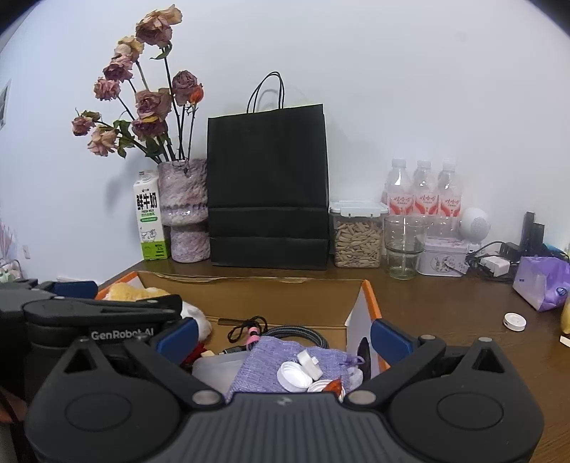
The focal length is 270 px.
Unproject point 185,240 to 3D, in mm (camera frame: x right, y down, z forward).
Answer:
(-238, -38, 594)

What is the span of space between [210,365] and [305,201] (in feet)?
1.222

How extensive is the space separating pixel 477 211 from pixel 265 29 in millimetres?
687

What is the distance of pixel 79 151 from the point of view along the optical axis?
711 mm

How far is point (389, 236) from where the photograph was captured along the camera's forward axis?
49.1 cm

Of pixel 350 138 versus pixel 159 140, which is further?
pixel 350 138

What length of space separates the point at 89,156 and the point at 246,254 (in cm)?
73.2

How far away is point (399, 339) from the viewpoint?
0.103 m

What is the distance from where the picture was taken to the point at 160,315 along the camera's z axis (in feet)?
0.461

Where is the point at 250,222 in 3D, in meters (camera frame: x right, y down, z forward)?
(-0.074, -0.073, 0.544)

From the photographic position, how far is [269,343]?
0.804ft

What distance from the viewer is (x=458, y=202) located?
50.0cm

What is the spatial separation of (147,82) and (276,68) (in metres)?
0.406

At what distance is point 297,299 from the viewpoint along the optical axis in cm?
32.4

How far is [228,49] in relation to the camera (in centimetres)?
52.4

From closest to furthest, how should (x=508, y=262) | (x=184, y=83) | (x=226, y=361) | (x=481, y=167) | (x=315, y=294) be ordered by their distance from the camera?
(x=226, y=361), (x=315, y=294), (x=184, y=83), (x=508, y=262), (x=481, y=167)

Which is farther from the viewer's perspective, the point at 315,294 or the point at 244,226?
the point at 244,226

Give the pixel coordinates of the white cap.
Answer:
(514, 321)
